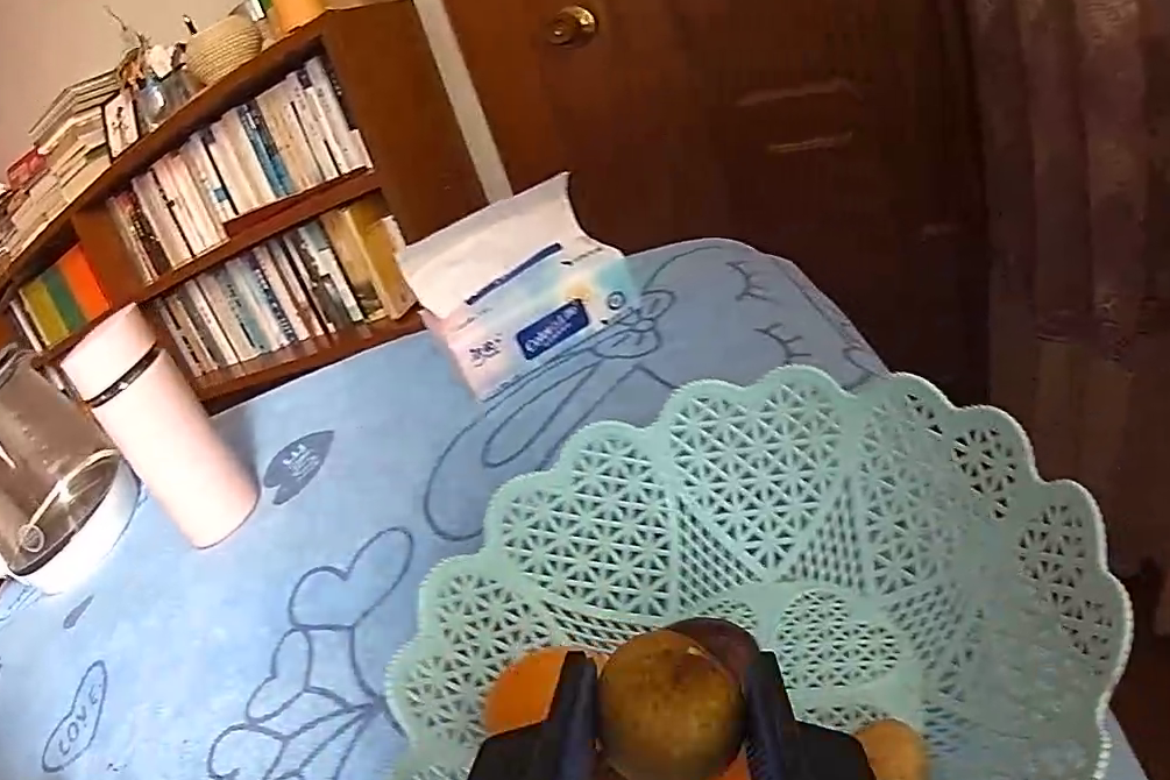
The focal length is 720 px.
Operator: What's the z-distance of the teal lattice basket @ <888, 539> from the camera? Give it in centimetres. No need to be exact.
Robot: 24
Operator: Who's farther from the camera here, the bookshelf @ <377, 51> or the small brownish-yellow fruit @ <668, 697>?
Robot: bookshelf
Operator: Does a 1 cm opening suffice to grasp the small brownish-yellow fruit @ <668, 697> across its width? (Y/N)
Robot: N
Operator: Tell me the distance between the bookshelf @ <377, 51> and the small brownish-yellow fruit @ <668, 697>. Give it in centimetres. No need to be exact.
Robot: 110
